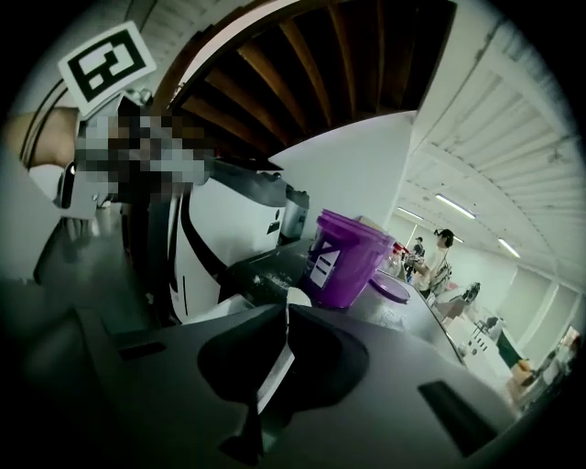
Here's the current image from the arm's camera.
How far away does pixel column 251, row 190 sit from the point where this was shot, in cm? The estimated depth of pixel column 251, row 190 from the camera is 44.8 cm.
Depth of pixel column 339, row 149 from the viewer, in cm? Pixel column 339, row 149 appears at a camera distance of 132.4 cm.
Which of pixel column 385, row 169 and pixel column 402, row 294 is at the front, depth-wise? For pixel column 385, row 169 versus pixel column 402, row 294, closer to the camera is pixel column 402, row 294.
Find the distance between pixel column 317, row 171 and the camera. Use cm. The camera is separated from pixel column 317, row 171 by 147.4 cm.
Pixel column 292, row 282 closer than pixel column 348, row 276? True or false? false
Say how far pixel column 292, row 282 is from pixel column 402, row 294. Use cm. distance from pixel column 292, row 282 to pixel column 402, row 294 is roughly 38.4 cm
